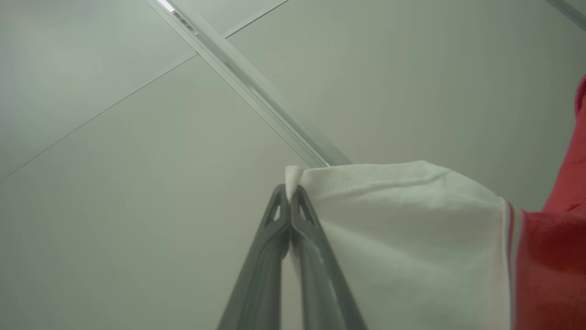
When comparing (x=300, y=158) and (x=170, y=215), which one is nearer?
(x=170, y=215)

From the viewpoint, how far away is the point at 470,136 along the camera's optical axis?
0.484 metres

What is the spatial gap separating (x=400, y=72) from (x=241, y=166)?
446 millimetres

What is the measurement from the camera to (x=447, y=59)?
534 mm

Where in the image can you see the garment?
(412, 239)

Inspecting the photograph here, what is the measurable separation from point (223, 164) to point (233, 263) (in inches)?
7.46

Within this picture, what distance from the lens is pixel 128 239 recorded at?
0.385 m

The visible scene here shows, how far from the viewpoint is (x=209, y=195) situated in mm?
428

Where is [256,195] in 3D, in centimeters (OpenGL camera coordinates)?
(-7.1, -4.0, -43.8)

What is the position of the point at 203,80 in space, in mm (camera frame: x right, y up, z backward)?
(-204, 215, -503)

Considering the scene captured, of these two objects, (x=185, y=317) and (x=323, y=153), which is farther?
(x=323, y=153)

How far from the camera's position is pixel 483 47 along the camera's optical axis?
53.5 cm

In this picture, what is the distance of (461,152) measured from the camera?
1.595 ft

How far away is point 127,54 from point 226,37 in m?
0.230

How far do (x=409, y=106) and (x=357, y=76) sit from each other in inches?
5.64

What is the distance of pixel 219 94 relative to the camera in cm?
49.9

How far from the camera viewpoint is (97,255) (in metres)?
0.370

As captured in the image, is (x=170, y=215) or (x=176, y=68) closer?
(x=170, y=215)
